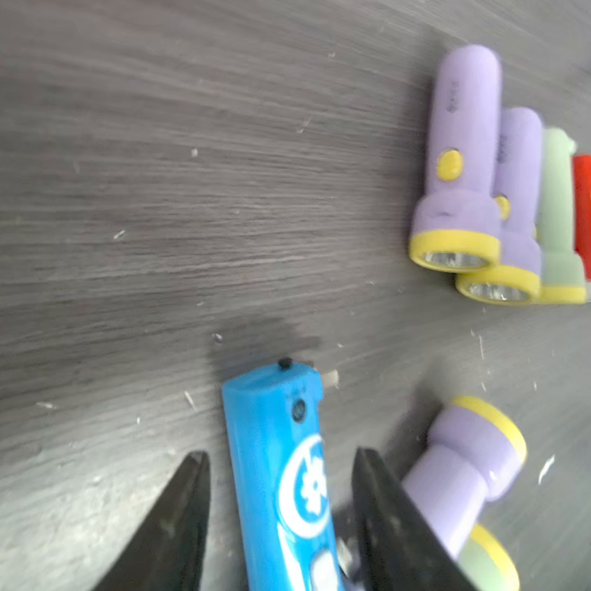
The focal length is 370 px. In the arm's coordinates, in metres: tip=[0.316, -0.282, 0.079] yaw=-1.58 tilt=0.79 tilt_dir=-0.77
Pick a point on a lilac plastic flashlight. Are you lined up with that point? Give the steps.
Lilac plastic flashlight: pixel (454, 241)
Where the gripper would land if lowered vertically: (189, 410)
Gap right in the image ~ 0.126 m
Gap up in the image ~ 0.067 m
Image right, in the arm's axes = (cos(yaw), sin(yaw)) = (cos(-1.58), sin(-1.58)) = (-0.009, -1.000)
Image up, in the arm's axes = (-sin(yaw), cos(yaw)) = (1.000, -0.009)
Move = gap right * image right + gap up * image up = 0.126 * (-0.009, -1.000) + 0.067 * (1.000, -0.009) = (0.066, -0.127) m
New position = tip + move = (0.316, -0.282) + (0.066, -0.127) = (0.382, -0.409) m
Length of the move = sqrt(0.066**2 + (-0.127)**2) = 0.143 m
Lined up (within 0.02 m)? 0.143 >= 0.02, so no
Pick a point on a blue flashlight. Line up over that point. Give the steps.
Blue flashlight: pixel (271, 399)
Where the gripper would land if lowered vertically: (189, 410)
Gap right in the image ~ 0.015 m
Gap up in the image ~ 0.010 m
Image right, in the arm's axes = (cos(yaw), sin(yaw)) = (cos(-1.58), sin(-1.58)) = (-0.009, -1.000)
Image up, in the arm's axes = (-sin(yaw), cos(yaw)) = (1.000, -0.009)
Move = gap right * image right + gap up * image up = 0.015 * (-0.009, -1.000) + 0.010 * (1.000, -0.009) = (0.010, -0.015) m
New position = tip + move = (0.316, -0.282) + (0.010, -0.015) = (0.326, -0.297) m
Length of the move = sqrt(0.010**2 + (-0.015)**2) = 0.018 m
Lined up to begin with (within 0.02 m)? 0.018 < 0.02, so yes
